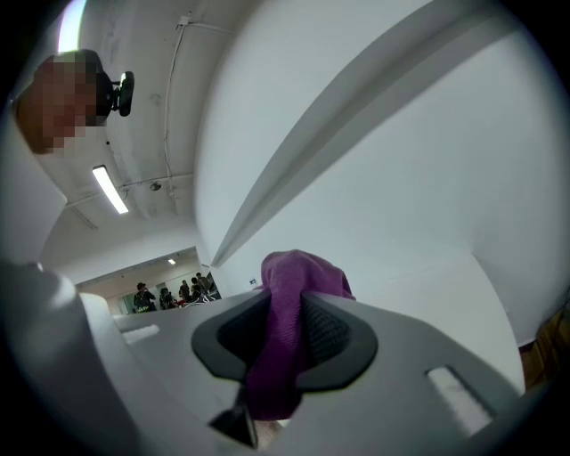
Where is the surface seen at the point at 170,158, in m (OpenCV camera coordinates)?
(-1.891, -1.070, 1.626)

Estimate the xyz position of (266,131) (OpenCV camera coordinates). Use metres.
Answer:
(-0.099, -0.442, 0.554)

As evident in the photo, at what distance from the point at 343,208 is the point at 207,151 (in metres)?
1.537

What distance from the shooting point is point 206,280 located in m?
3.743

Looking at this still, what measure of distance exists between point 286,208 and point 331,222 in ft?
1.011

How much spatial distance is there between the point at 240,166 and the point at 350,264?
84.8 centimetres

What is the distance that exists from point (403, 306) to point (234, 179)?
117.8 cm

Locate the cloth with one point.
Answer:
(298, 272)

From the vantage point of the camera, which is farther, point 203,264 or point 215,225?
point 203,264

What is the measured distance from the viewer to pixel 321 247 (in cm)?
68.4

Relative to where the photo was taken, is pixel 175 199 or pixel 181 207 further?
pixel 181 207

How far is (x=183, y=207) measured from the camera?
2.870 m

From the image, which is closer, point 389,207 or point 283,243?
point 389,207

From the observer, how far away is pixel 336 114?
439 millimetres

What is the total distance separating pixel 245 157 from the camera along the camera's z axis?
2.403ft

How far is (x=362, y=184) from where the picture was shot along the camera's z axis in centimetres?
46.7

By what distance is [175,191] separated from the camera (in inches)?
90.15

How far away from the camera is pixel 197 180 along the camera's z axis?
1.953m
